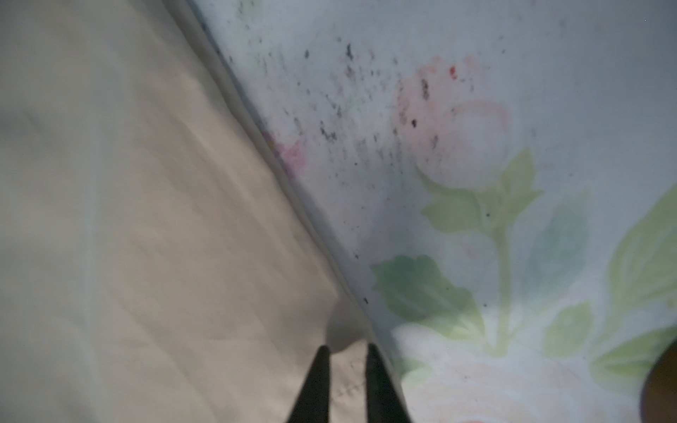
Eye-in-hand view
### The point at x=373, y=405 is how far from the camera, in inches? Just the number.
2.6

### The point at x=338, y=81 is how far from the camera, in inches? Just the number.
3.2

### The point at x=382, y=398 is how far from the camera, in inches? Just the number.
2.6

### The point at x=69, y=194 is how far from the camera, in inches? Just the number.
3.4

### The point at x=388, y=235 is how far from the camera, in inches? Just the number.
3.7

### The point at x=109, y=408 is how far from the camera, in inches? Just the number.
4.4

